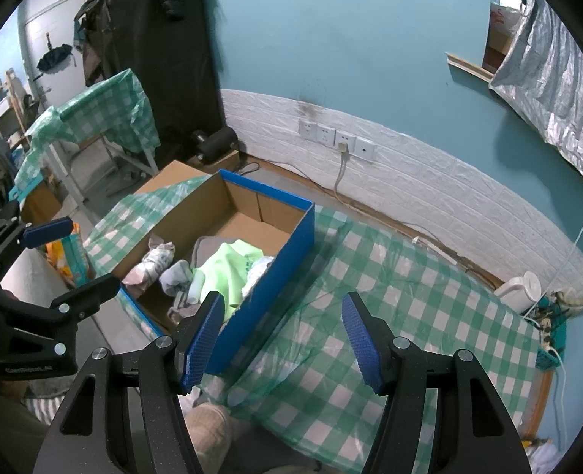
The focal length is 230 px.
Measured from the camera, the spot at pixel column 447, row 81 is 44.4 cm away.
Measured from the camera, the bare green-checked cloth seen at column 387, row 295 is 39.5 cm away.
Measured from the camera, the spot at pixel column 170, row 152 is 98.8 cm away.
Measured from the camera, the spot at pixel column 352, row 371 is 32.1 cm away.
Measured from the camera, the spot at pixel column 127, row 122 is 63.1 cm away.
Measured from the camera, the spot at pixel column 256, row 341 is 34.2 cm away.
